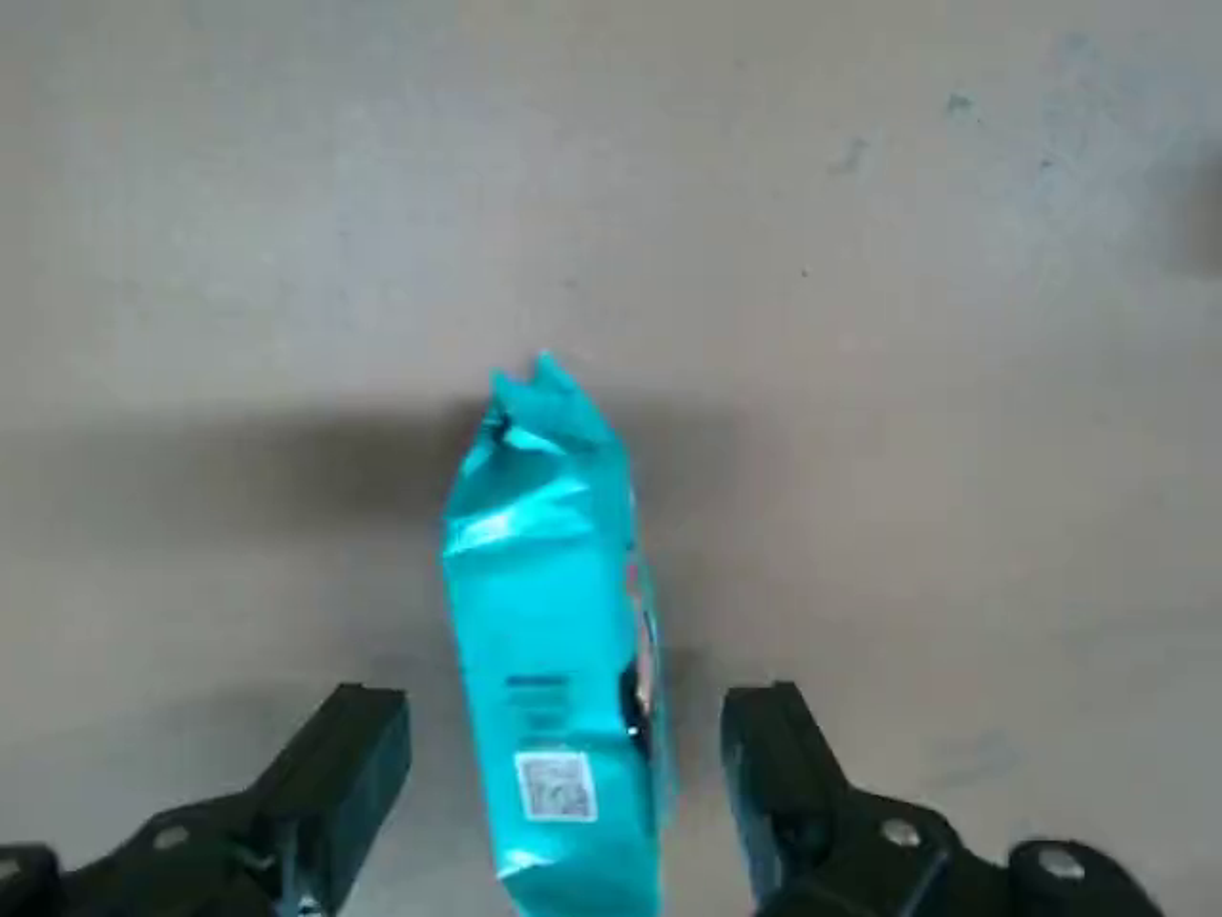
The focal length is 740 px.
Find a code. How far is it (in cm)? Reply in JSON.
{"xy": [556, 784], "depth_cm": 14.7}
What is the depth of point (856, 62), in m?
0.18
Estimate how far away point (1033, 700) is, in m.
0.23
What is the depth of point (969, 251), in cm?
19.9
